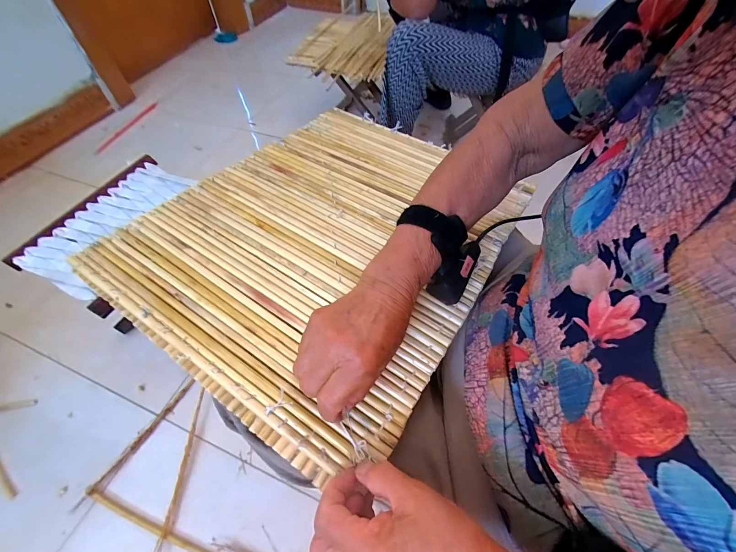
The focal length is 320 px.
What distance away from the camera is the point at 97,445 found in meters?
0.623

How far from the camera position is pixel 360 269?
1.164ft

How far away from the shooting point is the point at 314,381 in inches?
9.42

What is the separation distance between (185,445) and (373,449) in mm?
546

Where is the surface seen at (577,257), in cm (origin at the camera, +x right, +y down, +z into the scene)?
(14.5, -1.2, 21.8)

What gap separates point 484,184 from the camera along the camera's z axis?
292mm

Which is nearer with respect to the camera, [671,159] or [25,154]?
[671,159]

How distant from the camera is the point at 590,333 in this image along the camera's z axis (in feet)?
0.612

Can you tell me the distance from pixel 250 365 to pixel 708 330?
0.994 feet

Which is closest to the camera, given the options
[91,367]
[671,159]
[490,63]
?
[671,159]

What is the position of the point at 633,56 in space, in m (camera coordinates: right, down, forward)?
(0.161, -0.133, 0.192)

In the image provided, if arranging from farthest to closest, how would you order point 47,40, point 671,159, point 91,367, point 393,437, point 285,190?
point 47,40
point 91,367
point 285,190
point 393,437
point 671,159

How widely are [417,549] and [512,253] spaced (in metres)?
0.347

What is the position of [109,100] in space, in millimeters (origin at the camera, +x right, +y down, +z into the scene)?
(-1016, -689, 1238)

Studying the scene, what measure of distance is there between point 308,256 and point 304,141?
8.94 inches

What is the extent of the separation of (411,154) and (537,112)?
0.243 metres

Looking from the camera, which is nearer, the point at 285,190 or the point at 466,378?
the point at 466,378

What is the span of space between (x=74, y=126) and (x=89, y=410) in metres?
1.036

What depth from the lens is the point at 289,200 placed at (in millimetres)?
408

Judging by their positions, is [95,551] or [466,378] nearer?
[466,378]

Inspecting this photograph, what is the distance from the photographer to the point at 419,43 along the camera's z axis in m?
0.696

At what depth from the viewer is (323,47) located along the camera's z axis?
97.4cm

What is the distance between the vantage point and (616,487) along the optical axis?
6.17 inches
